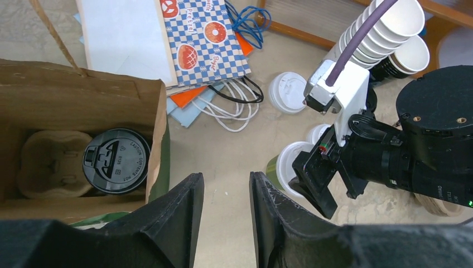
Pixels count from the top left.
[request] In the image, does the white lid seen at (284,171) appear up or down from the white cup seen at (399,25)?
1. up
2. down
[reply] 2
[request] What's the sideways direction that gets the gripper in line with the white cup seen at (399,25)?
1. left
2. right
[reply] 2
[request] Direction check: does moving the white cup seen at (399,25) to the white lid seen at (284,171) mean going left or right in the image?
1. right
2. left
[reply] 2
